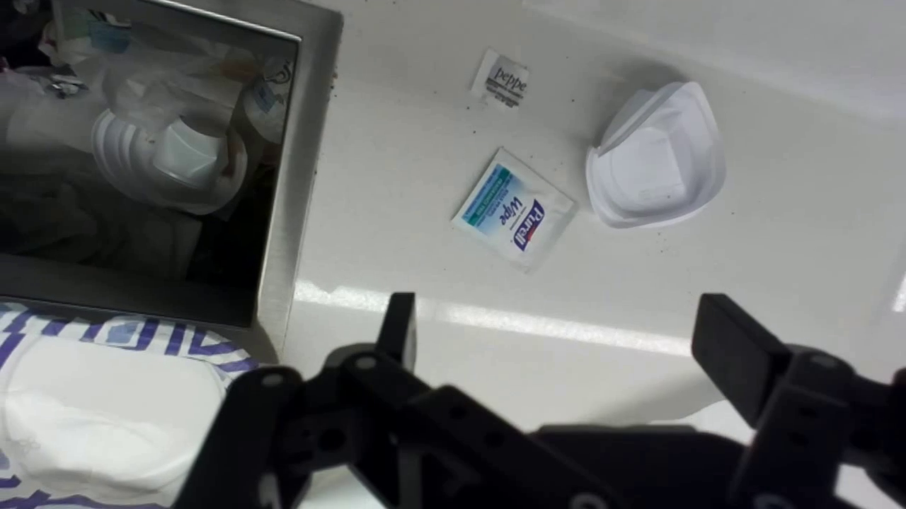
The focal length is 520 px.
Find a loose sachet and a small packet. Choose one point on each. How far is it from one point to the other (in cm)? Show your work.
Loose sachet: pixel (517, 210), depth ≈ 30.2 cm
Small packet: pixel (501, 82), depth ≈ 28.6 cm
Gap across the image ≈ 7.0 cm
Depth gap = 30.2 - 28.6 = 1.6 cm
Total distance = sqrt(gap across the image^2 + depth gap^2) = sqrt(7.0^2 + 1.6^2) = 7.2 cm
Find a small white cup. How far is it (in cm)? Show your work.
Location: (654, 162)
Edges: (637, 91), (668, 224)
Size in pixels = sqrt((668 - 637)^2 + (224 - 91)^2) = 137 px
Real size ≈ 7.7 cm
Distance = focal length * real size / size in pixels = 520 * 7.7 / 137 = 29.2 cm
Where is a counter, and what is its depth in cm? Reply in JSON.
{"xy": [397, 141], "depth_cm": 27.9}
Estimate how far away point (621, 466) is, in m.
0.086
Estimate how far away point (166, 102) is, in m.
0.408
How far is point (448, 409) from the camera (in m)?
0.092
